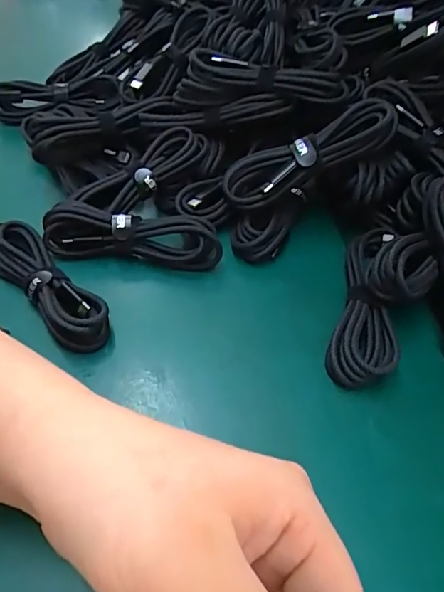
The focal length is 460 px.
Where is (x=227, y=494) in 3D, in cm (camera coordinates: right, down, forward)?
(0.1, 5.3, 12.4)

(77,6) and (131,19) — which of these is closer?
(131,19)

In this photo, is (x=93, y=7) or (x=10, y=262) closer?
(x=10, y=262)

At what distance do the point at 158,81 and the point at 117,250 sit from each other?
0.152m

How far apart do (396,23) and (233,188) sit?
0.590 feet

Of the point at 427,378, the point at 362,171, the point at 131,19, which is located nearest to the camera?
the point at 427,378

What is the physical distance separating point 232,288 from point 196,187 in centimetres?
7.8

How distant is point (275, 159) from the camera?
0.989 ft

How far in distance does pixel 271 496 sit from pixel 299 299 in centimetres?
17.7

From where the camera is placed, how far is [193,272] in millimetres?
307

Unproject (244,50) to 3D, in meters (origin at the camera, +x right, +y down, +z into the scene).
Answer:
(0.017, -0.186, 0.349)

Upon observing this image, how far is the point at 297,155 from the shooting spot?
0.294m

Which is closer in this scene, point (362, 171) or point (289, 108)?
point (362, 171)

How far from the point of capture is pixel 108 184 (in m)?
0.313

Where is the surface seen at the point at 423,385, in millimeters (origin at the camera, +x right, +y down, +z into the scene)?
(113, 50, 259)

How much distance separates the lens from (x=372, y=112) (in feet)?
0.941

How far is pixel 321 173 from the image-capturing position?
299 millimetres

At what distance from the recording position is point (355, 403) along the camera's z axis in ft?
0.828

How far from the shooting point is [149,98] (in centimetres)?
35.3

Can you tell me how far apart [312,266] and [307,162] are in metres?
0.067

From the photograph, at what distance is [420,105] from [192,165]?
16.3 cm

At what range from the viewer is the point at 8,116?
40.4 centimetres

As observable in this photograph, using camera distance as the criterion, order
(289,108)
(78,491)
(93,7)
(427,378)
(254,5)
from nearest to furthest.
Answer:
(78,491), (427,378), (289,108), (254,5), (93,7)
